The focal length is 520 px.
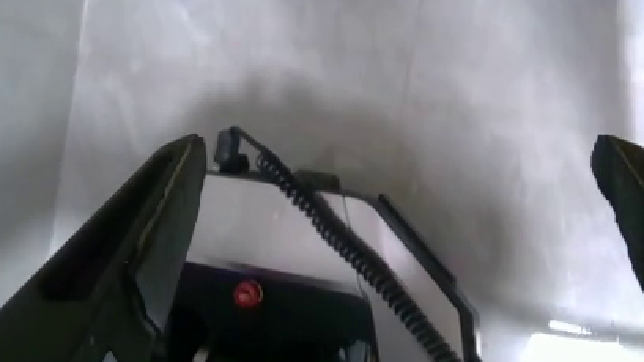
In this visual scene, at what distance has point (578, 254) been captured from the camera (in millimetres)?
665

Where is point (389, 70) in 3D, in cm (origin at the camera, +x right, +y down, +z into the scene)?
(10.0, -16.0, 73.7)

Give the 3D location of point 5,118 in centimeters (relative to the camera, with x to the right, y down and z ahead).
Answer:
(-46.5, -9.3, 79.9)

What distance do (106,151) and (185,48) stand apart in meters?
0.22

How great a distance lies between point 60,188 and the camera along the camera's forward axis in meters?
0.92

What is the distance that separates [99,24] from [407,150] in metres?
0.56

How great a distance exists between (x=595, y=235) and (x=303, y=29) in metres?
0.51

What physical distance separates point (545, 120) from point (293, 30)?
1.282ft

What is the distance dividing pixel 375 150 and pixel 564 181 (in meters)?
0.26

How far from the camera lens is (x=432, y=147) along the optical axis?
2.358ft

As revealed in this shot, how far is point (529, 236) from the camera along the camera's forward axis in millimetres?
683

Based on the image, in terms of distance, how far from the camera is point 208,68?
32.67 inches

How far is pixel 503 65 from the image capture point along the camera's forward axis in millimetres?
684

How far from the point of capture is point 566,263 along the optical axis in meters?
0.67

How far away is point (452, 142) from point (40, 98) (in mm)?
641

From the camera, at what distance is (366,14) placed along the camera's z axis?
29.43 inches

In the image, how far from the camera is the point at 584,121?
25.59 inches

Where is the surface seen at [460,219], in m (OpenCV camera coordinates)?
(0.195, 0.054, 0.712)
